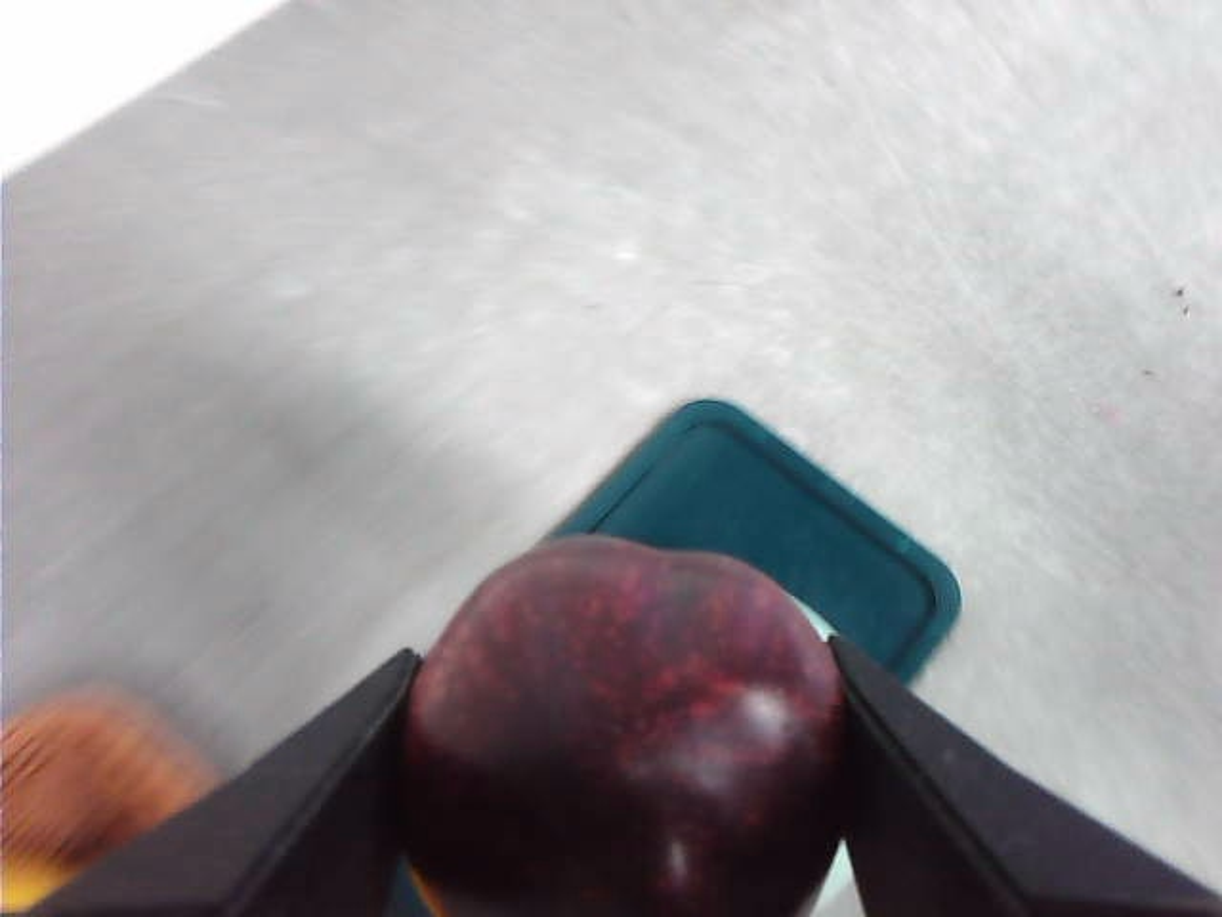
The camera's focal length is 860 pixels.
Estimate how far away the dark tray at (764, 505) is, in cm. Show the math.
Real size ~ 16.7 cm
Edges: (621, 462), (960, 602)
Size in the image = sqrt((960 - 621)**2 + (602 - 462)**2) = 367 px
Distance = focal length * real size / size in the image = 860 * 16.7 / 367 = 39.1 cm
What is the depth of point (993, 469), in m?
0.429
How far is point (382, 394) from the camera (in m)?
0.424
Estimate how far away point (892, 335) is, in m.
0.458
